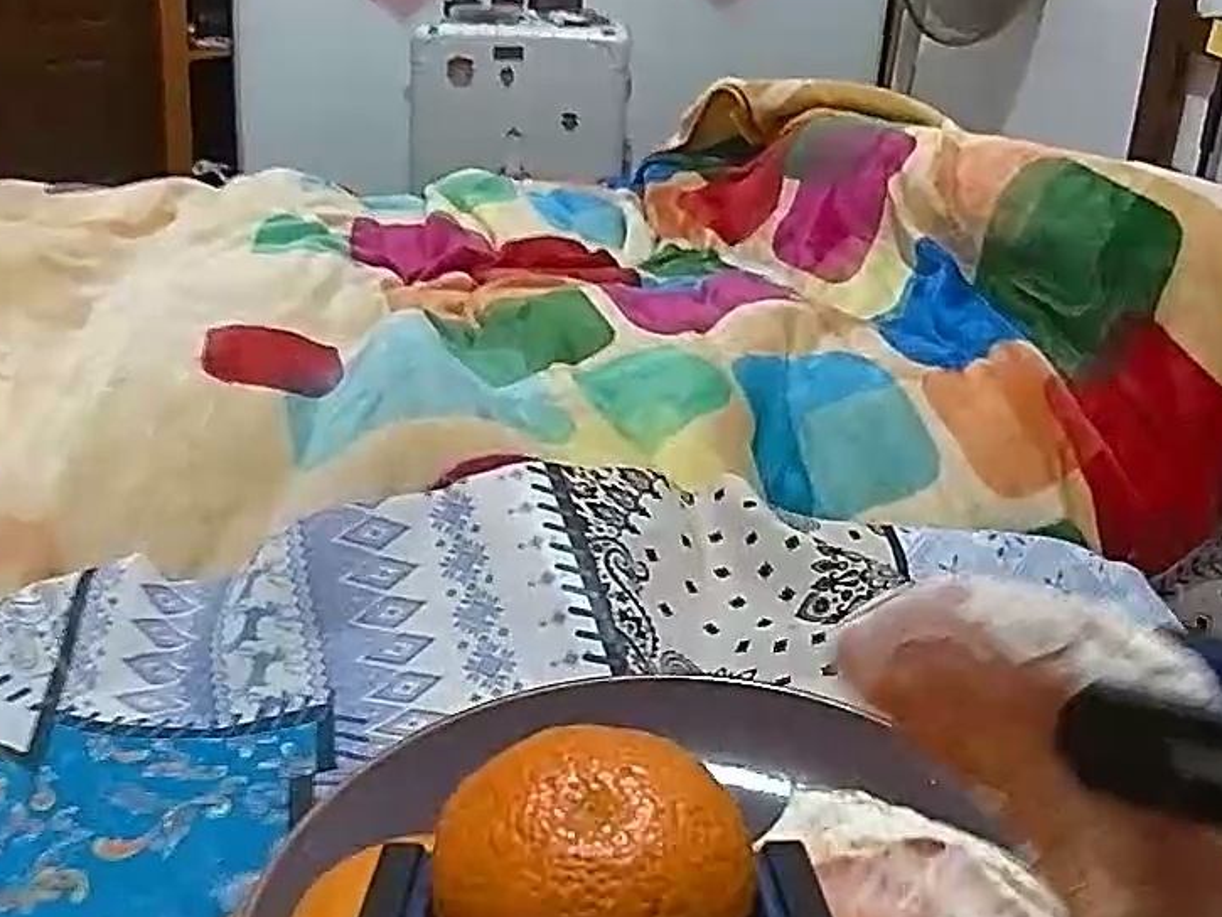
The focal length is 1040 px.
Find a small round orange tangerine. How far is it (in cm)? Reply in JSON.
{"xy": [592, 882], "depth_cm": 10.1}
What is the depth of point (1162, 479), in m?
0.574
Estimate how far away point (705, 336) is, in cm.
62.7
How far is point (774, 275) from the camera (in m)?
0.882
